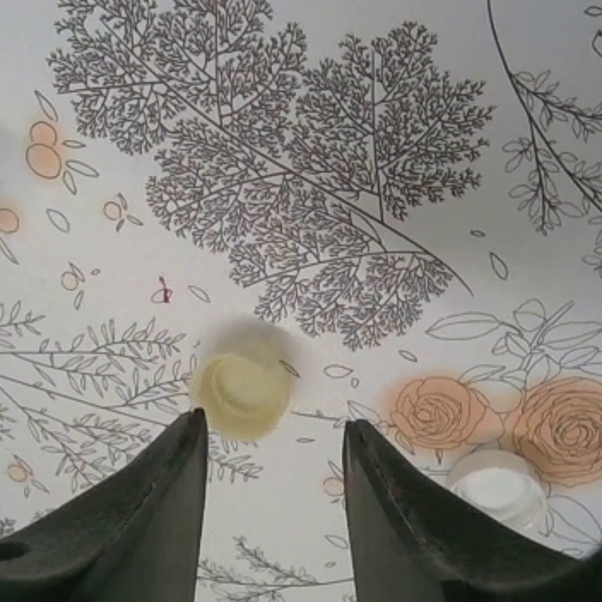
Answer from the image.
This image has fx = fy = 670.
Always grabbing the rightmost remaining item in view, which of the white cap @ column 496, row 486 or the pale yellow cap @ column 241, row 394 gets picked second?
The pale yellow cap
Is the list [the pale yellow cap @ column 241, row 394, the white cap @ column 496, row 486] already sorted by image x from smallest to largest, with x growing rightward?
Yes
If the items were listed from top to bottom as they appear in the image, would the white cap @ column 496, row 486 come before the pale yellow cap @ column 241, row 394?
No
